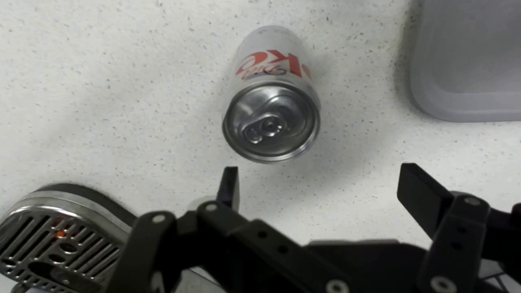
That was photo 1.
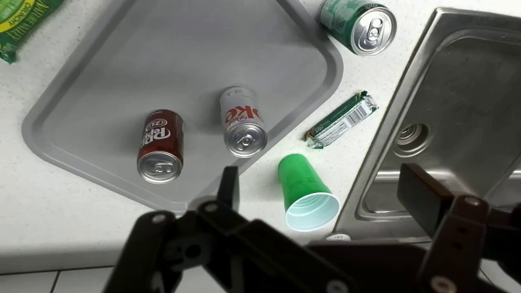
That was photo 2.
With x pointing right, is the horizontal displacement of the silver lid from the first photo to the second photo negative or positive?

Positive.

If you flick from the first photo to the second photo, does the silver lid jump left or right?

Right.

